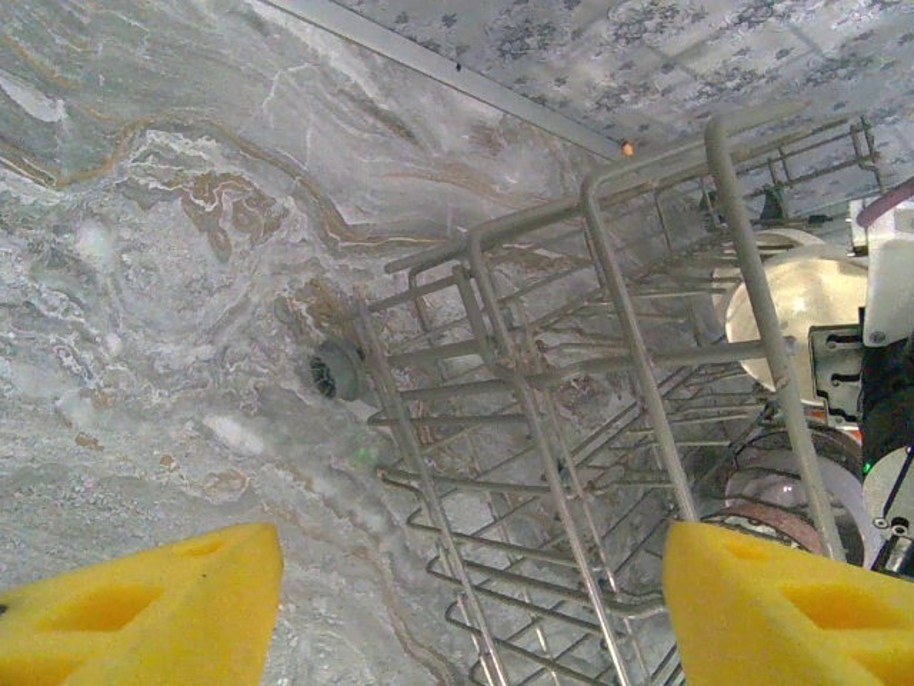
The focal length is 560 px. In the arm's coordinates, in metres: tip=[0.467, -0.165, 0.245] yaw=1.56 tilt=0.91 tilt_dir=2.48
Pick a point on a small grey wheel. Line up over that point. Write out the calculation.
Small grey wheel: pixel (337, 363)
Spot straight below the gripper: (182, 503)
Offset right in the picture ~ 0.058 m
Offset up in the picture ~ 0.070 m
Picture right, in the arm's axes = (cos(yaw), sin(yaw)) = (cos(1.56), sin(1.56)) = (0.011, 1.000)
Picture up, in the arm's axes = (-sin(yaw), cos(yaw)) = (-1.000, 0.011)
Move = offset right * picture right + offset up * picture up = 0.058 * (0.011, 1.000) + 0.070 * (-1.000, 0.011) = (-0.069, 0.059) m
New position = tip + move = (0.467, -0.165) + (-0.069, 0.059) = (0.398, -0.106) m
Distance to move = sqrt((-0.069)**2 + 0.059**2) = 0.091 m
Lined up to begin with (within 0.02 m)? 0.091 >= 0.02, so no
